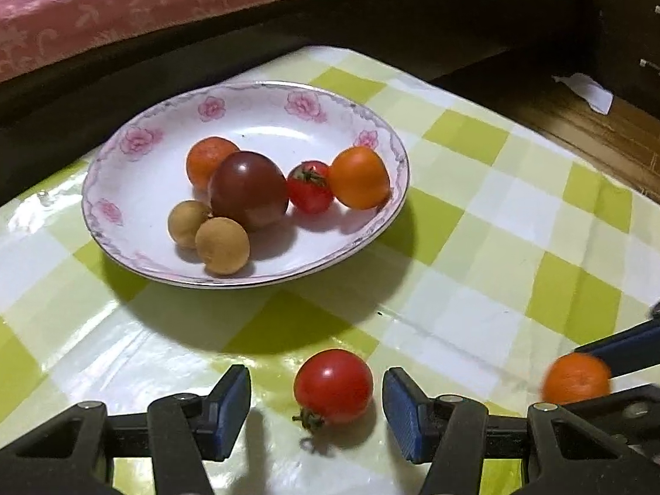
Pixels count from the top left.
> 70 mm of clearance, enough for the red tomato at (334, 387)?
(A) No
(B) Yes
(B)
